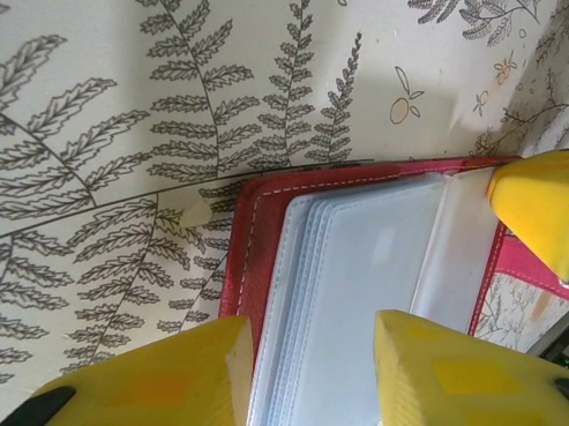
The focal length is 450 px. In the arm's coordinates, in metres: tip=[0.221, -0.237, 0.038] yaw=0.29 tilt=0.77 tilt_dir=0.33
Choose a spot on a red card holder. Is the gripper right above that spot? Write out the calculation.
Red card holder: pixel (263, 199)
Going straight down, the gripper lands at: (266, 299)
Error right in the picture ≈ 0.003 m
Error up in the picture ≈ 0.024 m
Picture right, in the arm's axes = (cos(yaw), sin(yaw)) = (cos(0.29), sin(0.29)) = (0.958, 0.286)
Picture up, in the arm's axes = (-sin(yaw), cos(yaw)) = (-0.286, 0.958)
Move = error right * picture right + error up * picture up = 0.003 * (0.958, 0.286) + 0.024 * (-0.286, 0.958) = (-0.004, 0.024) m
Target = tip + move = (0.221, -0.237) + (-0.004, 0.024) = (0.217, -0.213) m
Distance to move = sqrt((-0.004)^2 + 0.024^2) = 0.024 m
Lined up (within 0.02 m)? 0.024 >= 0.02, so no
